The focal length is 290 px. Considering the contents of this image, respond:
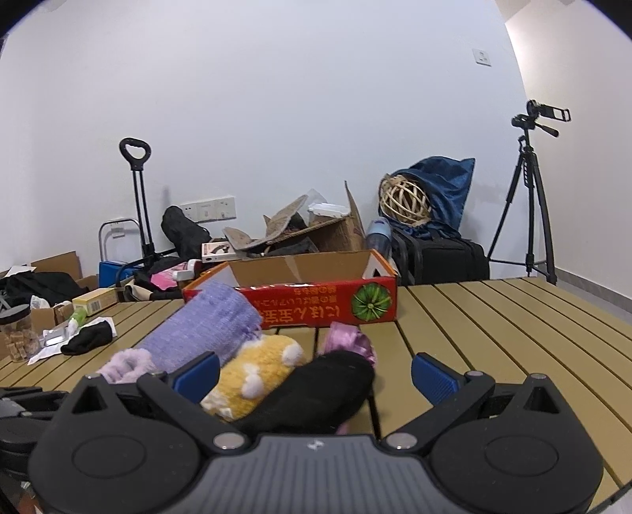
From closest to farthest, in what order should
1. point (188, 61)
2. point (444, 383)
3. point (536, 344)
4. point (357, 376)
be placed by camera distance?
1. point (444, 383)
2. point (357, 376)
3. point (536, 344)
4. point (188, 61)

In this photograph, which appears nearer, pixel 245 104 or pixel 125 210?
pixel 245 104

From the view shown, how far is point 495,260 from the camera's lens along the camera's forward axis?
1.142 meters

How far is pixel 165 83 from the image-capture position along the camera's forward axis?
101.2cm

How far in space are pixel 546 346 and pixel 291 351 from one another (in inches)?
12.94

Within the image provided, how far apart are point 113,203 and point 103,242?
213 mm

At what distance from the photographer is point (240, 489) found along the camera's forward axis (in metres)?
0.041

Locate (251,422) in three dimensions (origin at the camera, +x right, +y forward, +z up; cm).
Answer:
(-4.3, 17.1, -8.8)

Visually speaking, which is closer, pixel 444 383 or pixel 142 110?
pixel 444 383

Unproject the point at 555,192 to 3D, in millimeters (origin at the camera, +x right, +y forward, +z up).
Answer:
(1656, 1461, 646)

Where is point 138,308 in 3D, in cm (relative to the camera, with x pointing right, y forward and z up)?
(-43.0, 61.1, -5.5)

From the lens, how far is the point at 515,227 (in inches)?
43.90

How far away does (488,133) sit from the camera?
40.50 inches

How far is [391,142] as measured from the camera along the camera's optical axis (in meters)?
1.075

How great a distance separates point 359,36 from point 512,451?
1.458 m

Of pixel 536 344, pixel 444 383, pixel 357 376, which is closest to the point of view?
pixel 444 383

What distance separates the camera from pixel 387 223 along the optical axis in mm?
812

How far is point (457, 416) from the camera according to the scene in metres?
0.063

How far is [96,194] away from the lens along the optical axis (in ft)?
3.776

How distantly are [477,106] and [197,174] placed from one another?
129.6 cm

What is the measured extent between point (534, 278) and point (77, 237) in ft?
6.503

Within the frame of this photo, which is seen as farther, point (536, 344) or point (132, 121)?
point (132, 121)

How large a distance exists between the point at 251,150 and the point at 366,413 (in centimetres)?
113.9
